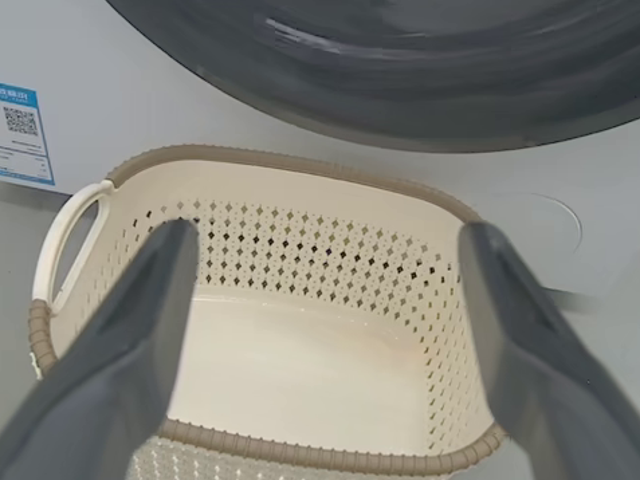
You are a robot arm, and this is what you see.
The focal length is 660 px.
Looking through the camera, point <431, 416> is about 51.5 centimetres away.
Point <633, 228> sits 53.8 centimetres from the camera.
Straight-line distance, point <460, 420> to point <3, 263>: 40.3 centimetres.
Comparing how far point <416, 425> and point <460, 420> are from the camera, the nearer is point <460, 420>.
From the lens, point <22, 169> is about 58.0 centimetres away.
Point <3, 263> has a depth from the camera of 57.8 centimetres.
